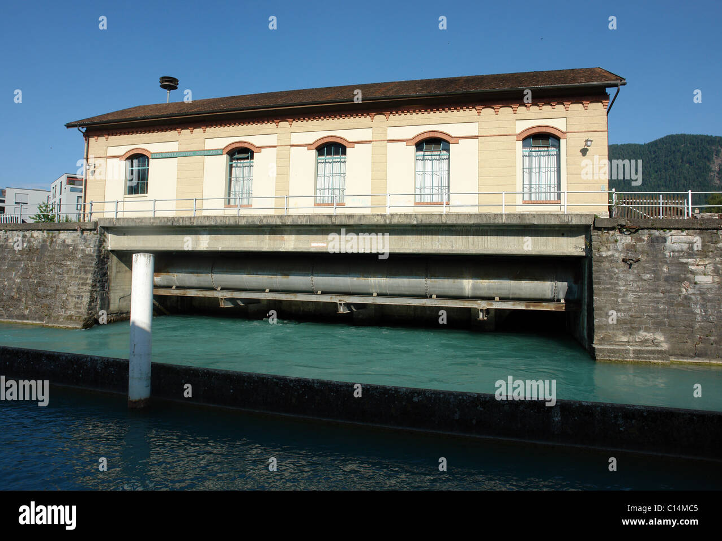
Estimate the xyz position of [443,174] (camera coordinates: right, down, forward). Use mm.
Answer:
(2957, -3456, 16377)

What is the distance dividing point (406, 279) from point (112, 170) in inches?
559

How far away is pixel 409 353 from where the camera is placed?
42.5 ft

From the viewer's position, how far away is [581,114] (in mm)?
15191

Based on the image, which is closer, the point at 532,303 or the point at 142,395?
the point at 142,395

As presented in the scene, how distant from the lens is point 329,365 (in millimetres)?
11542

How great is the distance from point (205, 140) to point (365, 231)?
29.3 ft

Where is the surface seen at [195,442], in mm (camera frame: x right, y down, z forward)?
(-2468, 2573, 6802)

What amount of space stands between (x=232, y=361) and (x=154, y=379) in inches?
122

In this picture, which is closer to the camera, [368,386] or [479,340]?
[368,386]

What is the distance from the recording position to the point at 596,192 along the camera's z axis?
1229cm

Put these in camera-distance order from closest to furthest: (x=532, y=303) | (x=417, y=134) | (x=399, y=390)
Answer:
(x=399, y=390) → (x=532, y=303) → (x=417, y=134)

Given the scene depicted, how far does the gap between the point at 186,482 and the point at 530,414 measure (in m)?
4.92

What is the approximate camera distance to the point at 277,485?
5.53m

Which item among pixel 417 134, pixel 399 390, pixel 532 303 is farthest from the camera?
pixel 417 134

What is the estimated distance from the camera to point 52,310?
16.5m

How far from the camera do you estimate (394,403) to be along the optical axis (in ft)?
24.4

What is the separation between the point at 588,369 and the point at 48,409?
11.5 metres

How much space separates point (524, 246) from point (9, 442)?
1221 centimetres

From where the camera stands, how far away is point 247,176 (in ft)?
60.5

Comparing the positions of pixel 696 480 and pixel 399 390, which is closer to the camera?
pixel 696 480

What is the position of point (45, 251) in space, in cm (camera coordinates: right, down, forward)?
(-1193, -72, 1718)

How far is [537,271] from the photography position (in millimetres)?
13726
